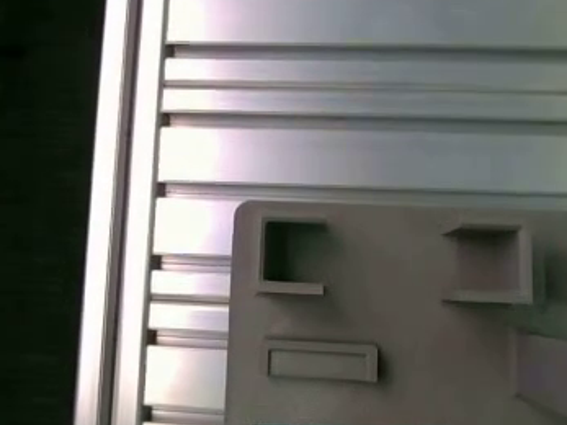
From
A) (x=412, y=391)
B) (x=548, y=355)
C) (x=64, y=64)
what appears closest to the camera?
(x=548, y=355)

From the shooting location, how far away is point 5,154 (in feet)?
3.910

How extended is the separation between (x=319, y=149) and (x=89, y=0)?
103.8 cm

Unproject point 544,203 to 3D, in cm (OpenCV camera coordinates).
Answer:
(13.4, -0.5, 34.1)

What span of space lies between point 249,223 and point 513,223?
0.128 m

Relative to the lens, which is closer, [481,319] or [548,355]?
[548,355]

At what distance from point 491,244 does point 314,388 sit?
11.4 centimetres

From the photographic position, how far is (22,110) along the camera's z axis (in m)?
1.200

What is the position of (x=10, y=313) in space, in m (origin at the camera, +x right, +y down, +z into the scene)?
(-0.503, 0.186, 1.167)

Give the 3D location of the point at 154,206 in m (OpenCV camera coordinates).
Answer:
(-0.070, -0.003, 0.350)

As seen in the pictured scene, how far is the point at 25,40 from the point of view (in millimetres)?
1214

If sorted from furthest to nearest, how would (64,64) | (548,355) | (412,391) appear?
(64,64), (412,391), (548,355)

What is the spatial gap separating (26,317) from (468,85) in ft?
3.378

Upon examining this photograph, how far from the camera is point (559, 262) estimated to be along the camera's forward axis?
1.102 ft

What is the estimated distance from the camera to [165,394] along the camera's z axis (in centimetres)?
33.7

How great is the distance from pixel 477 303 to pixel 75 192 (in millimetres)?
986

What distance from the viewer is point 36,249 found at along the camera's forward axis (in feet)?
3.862

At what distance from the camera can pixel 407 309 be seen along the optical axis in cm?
33.4

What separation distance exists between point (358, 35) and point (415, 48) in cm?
3.2

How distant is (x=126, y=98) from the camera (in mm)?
356

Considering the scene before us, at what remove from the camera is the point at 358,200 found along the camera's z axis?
0.346 m

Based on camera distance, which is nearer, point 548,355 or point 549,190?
point 548,355
